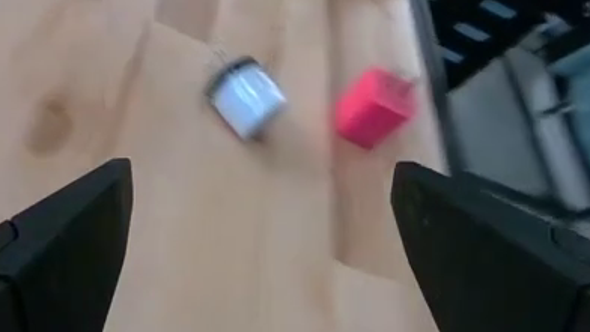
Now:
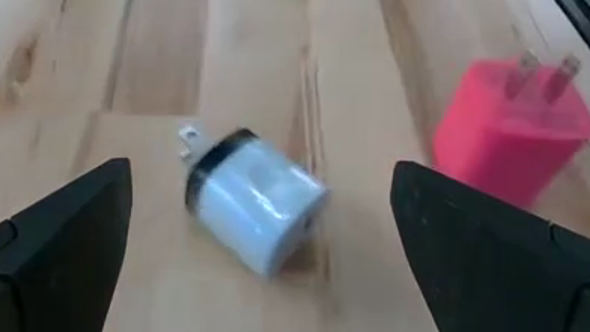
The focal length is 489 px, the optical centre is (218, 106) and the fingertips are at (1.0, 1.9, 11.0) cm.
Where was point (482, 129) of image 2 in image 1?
[368, 99]
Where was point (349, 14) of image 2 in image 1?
[308, 16]
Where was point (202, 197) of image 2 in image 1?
[222, 90]
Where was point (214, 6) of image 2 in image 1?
out of view
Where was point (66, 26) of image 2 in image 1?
out of view
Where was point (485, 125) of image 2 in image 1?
[370, 98]
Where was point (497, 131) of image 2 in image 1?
[375, 102]
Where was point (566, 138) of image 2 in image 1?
[402, 114]
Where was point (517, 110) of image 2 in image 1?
[386, 96]
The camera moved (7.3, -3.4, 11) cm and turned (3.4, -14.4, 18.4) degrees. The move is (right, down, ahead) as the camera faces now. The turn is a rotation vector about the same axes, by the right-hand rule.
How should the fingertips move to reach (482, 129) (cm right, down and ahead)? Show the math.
Match in image 1: (368, 99)
Lens distortion: small
With the camera's turn undone = (368, 99) rotated by (-3.4, 14.4, -18.4) degrees = (508, 55)
Disparity in y = 55 − 129 = -74 px
Pixels from centre = 55 − 106 = -51 px
Depth = (focal length × move down − pixels from centre × move ahead) ÷ disparity = (489 × (-3.4) − (-51) × 11) ÷ (-74) = (-1662.6 − (-561)) ÷ (-74) = -1101.6 ÷ (-74) = 14.9 cm
Right of the camera = (x − centre x) × depth ÷ focal length = (482 − 218) × 14.9 ÷ 489 = 8.0 cm
Down from the camera = (y − centre y) × depth ÷ focal length = (129 − 106) × 14.9 ÷ 489 = 0.7 cm
Offset = (right, down, depth) − fingertips = (8.0, 0.7, 14.9) − (1.0, 1.9, 11.0) = (7.0, -1.2, 3.9) cm
Between the fingers? no
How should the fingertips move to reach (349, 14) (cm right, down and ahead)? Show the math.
Match in image 1: (308, 16)
Lens distortion: small
With the camera's turn undone = (308, 16) rotated by (-3.4, 14.4, -18.4) degrees = (408, -6)
Disparity in x = 408 − 349 = 59 px
Pixels from centre = 408 − 218 = 190 px
Depth = (focal length × move right − pixels from centre × move ahead) ÷ disparity = (489 × 7.3 − 190 × 11) ÷ 59 = (3569.7 − 2090) ÷ 59 = 1479.7 ÷ 59 = 25.1 cm
Right of the camera = (x − centre x) × depth ÷ focal length = (349 − 218) × 25.1 ÷ 489 = 6.7 cm
Down from the camera = (y − centre y) × depth ÷ focal length = (14 − 106) × 25.1 ÷ 489 = -4.7 cm
Offset = (right, down, depth) − fingertips = (6.7, -4.7, 25.1) − (1.0, 1.9, 11.0) = (5.7, -6.6, 14.1) cm
Between the fingers? no
